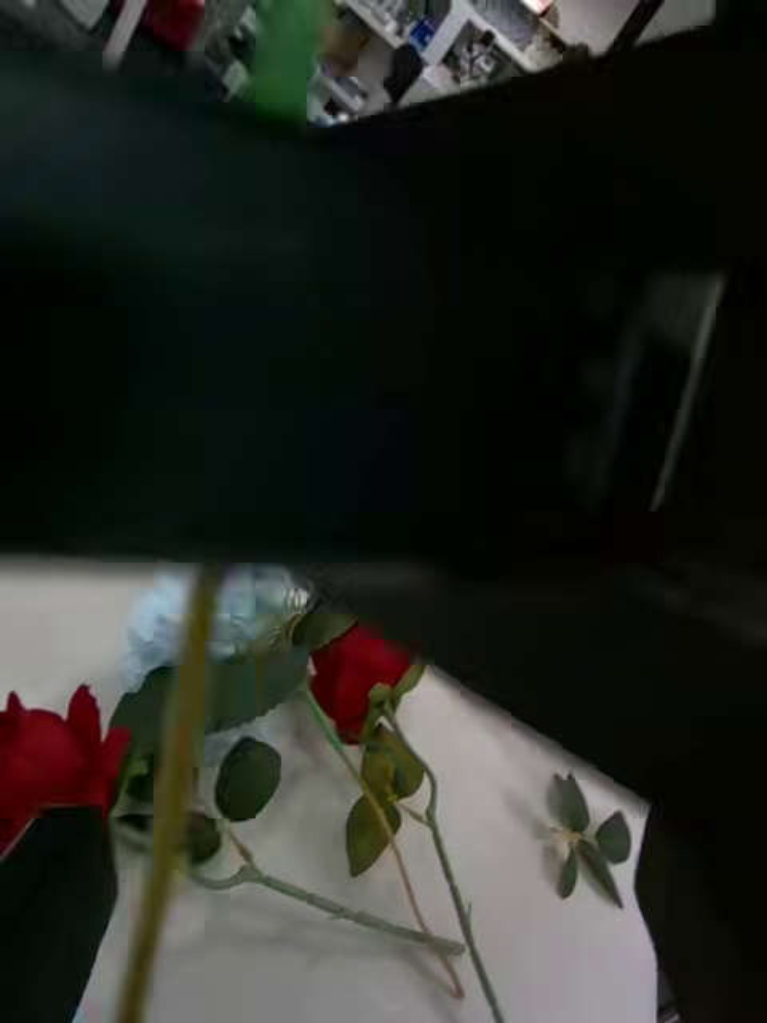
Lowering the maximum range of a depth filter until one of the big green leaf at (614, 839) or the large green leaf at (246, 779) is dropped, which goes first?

the big green leaf

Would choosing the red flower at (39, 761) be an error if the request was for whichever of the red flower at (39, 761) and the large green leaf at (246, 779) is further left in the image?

no

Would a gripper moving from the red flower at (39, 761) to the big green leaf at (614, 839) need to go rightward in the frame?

yes

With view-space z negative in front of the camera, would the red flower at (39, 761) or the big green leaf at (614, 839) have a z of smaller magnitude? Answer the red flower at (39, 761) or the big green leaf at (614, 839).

the red flower

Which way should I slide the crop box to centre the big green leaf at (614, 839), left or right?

right

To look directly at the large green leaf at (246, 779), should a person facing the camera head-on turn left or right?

right

